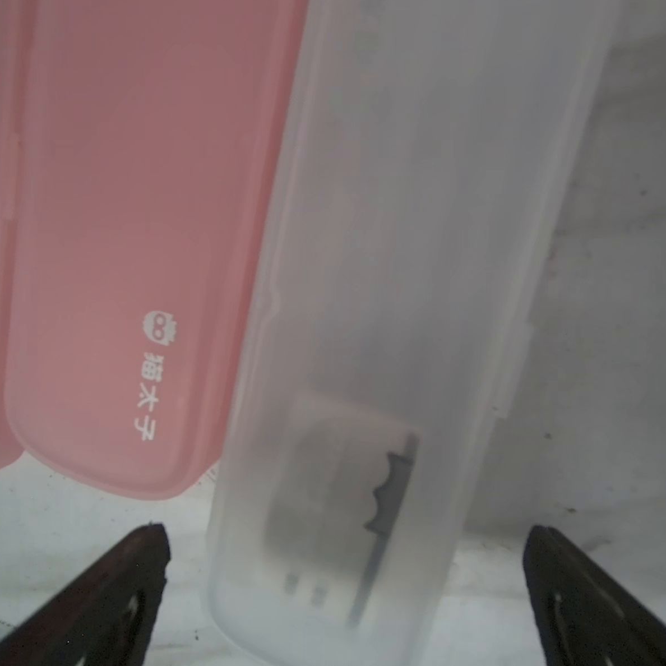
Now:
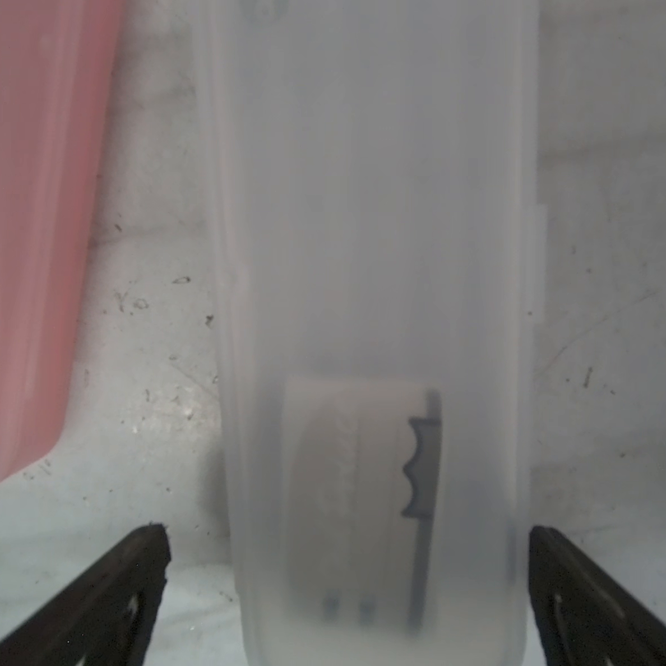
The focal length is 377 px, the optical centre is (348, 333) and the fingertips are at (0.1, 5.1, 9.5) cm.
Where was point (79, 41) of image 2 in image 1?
[271, 135]
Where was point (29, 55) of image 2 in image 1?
[234, 149]
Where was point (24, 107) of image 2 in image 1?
[229, 191]
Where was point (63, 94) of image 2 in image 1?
[257, 179]
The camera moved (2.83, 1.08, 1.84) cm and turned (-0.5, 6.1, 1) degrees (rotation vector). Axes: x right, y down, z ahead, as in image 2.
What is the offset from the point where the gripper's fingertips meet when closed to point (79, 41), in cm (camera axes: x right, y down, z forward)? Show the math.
Match in image 1: (271, 135)
Lens distortion: small
Corrected for the turn = (271, 135) rotated by (0.5, -6.1, -1) degrees = (224, 127)
Shift in x = 224 - 79 = 145 px
Pixels from centre = 224 - 348 = -124 px
Depth = (focal length × move right - pixels from centre × move ahead) / shift = (377 × 2.83 - (-124) × 1.84) / 145 = (1066.91 - (-228.16)) / 145 = 1295.07 / 145 = 8.9 cm
Right of the camera ≈ -6.4 cm
Down from the camera ≈ -6.4 cm
Offset = (right, down, depth) - fingertips = (-6.4, -6.4, 8.9) - (0.1, 5.1, 9.5) = (-6.5, -11.5, -0.6) cm
Between the fingers? no
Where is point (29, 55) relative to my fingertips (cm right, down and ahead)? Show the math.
Match in image 1: (234, 149)
Lens distortion: small
Corrected for the turn = (234, 149) rotated by (0.5, -6.1, -1) degrees = (185, 140)
Shift in x = 185 - 29 = 156 px
Pixels from centre = 185 - 348 = -163 px
Depth = (focal length × move right - pixels from centre × move ahead) / shift = (377 × 2.83 - (-163) × 1.84) / 156 = (1066.91 - (-299.92)) / 156 = 1366.83 / 156 = 8.8 cm
Right of the camera ≈ -7.4 cm
Down from the camera ≈ -6.1 cm
Offset = (right, down, depth) - fingertips = (-7.4, -6.1, 8.8) - (0.1, 5.1, 9.5) = (-7.5, -11.2, -0.7) cm
Between the fingers? no
